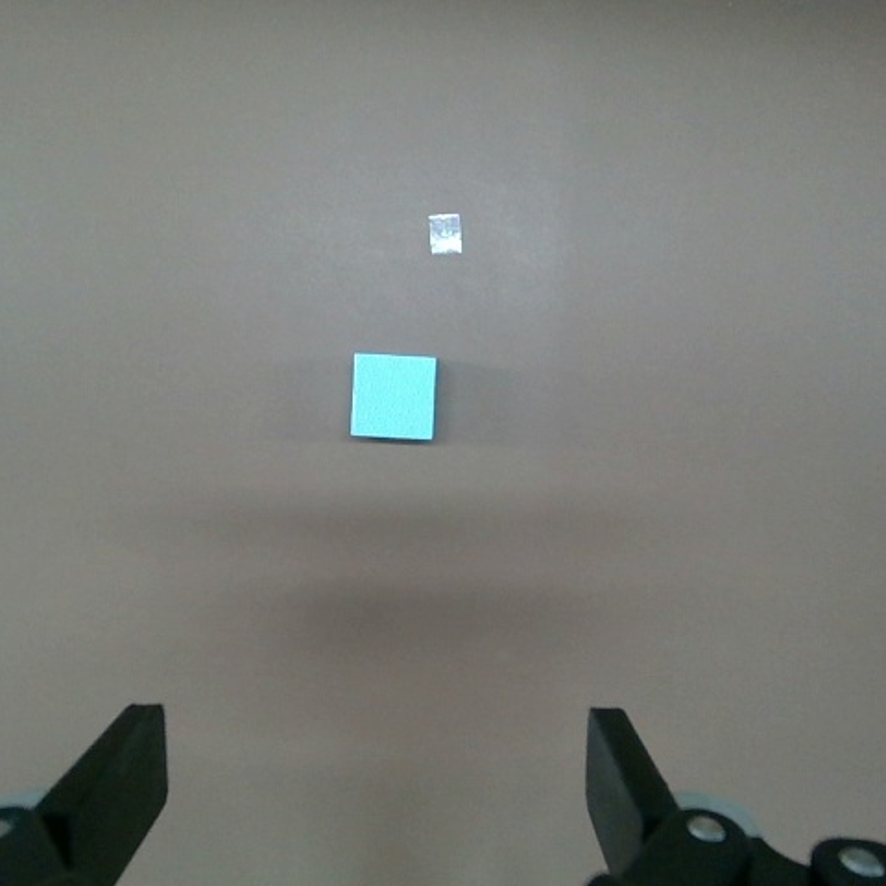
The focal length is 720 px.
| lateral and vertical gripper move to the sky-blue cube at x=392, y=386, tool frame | left 14 mm, up 77 mm |
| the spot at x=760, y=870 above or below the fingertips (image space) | below |
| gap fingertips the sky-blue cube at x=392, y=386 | 376 mm |
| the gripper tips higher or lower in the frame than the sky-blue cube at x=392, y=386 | lower |
